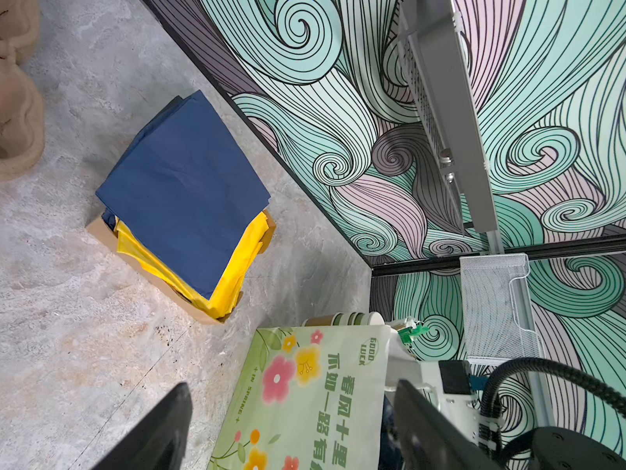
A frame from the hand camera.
- need distance the spot at pixel x=573, y=107 to the spot at pixel x=339, y=375
a) 33.5 centimeters
b) 59.0 centimeters
- b) 59.0 centimeters
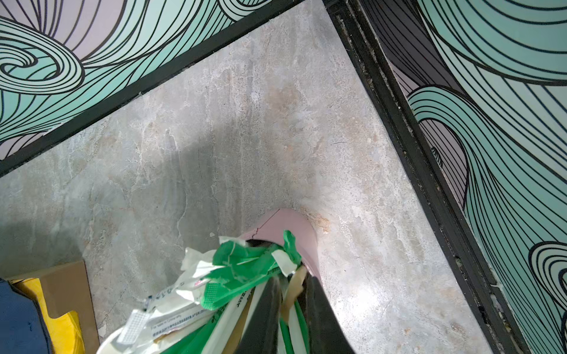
- need distance the spot at pixel x=288, y=166 to the spot at pixel x=351, y=13
a) 16.9 centimeters
b) 26.1 centimeters
- b) 26.1 centimeters
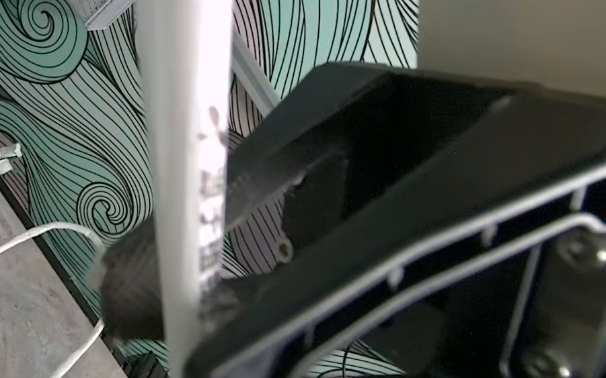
- need distance the spot at pixel x=110, y=360 to the spot at pixel x=557, y=342
a) 70.0 centimeters
b) 34.9 centimeters
c) 140.5 centimeters
- a) 70.0 centimeters
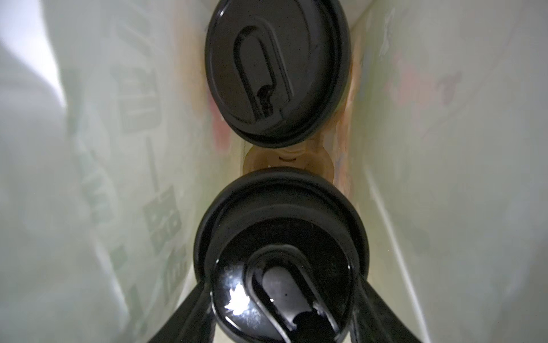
- need distance the spot at pixel x=218, y=272 to the spot at pixel x=241, y=76
a) 9.1 centimeters
b) 4.7 centimeters
- a) 9.1 centimeters
